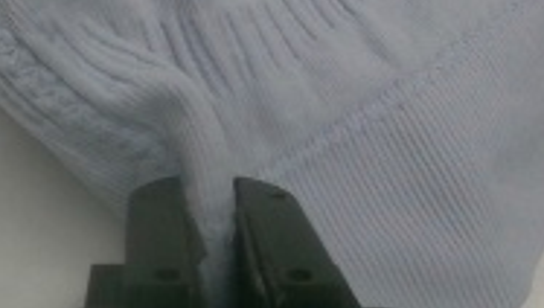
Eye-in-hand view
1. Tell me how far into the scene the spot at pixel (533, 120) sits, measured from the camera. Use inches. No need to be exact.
It's roughly 8 inches from the lens.
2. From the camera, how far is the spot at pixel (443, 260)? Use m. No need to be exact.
Roughly 0.16 metres.
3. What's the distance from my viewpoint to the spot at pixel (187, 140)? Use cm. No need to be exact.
Estimated at 10 centimetres.
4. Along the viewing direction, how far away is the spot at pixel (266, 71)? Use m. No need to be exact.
0.14 metres.
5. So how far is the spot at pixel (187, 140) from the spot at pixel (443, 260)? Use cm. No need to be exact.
~8 centimetres
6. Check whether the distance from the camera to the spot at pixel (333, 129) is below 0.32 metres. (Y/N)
Y.
